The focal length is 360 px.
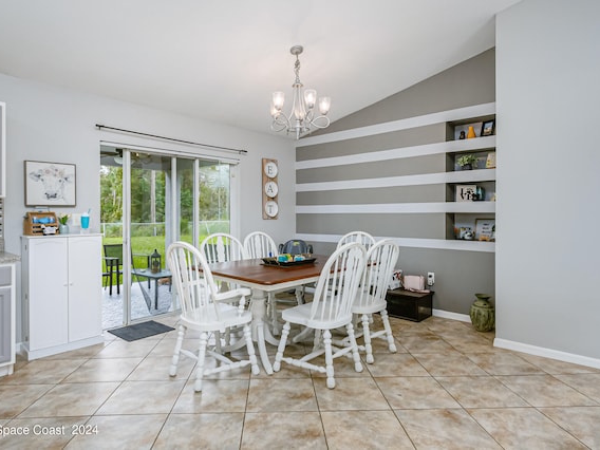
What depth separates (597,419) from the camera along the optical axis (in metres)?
2.13

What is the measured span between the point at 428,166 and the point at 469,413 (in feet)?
9.51

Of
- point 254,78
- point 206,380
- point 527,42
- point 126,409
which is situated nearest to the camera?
point 126,409

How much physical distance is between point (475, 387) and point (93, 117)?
4.09 m

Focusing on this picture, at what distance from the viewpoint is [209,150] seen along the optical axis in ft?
15.1

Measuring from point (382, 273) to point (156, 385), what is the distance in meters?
1.95

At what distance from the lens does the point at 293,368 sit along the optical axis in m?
2.80

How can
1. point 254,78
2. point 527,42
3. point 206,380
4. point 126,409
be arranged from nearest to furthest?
1. point 126,409
2. point 206,380
3. point 527,42
4. point 254,78

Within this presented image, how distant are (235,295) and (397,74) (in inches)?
124

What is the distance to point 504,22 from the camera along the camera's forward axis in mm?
3298

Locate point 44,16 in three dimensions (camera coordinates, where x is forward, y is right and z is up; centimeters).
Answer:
(250, -182, 148)

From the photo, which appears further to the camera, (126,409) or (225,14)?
(225,14)

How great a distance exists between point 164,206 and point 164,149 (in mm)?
670

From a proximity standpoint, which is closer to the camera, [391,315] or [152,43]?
[152,43]

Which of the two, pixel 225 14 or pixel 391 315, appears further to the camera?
pixel 391 315

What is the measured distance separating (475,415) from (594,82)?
270cm

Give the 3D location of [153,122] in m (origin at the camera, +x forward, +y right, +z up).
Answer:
(4.00, -1.66, 1.16)

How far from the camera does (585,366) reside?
2.90 metres

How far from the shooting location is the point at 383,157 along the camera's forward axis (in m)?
4.76

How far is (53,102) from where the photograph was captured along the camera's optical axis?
10.8 feet

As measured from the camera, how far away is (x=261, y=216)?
526cm

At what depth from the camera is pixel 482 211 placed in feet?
13.1

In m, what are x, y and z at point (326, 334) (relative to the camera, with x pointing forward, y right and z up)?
(2.50, 0.19, -0.76)
